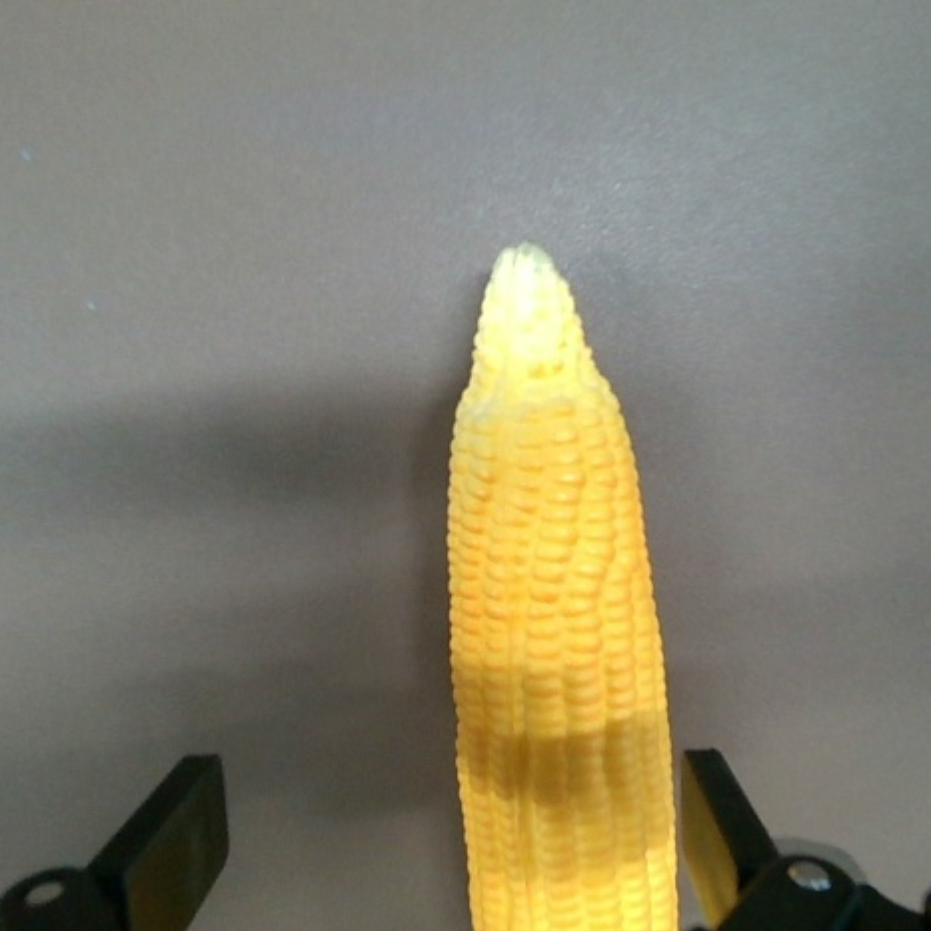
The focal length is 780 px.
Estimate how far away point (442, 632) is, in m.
0.196
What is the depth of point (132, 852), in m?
0.114
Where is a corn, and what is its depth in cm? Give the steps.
Position in the image: (566, 784)
Endpoints: (452, 611), (651, 597)
Apparent span = √((651 − 452)² + (611 − 597)²) = 199 px
Real span ≈ 4.3 cm
Depth = focal length × real span / apparent span = 780 × 4.3 / 199 = 16.9 cm
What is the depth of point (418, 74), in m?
0.171
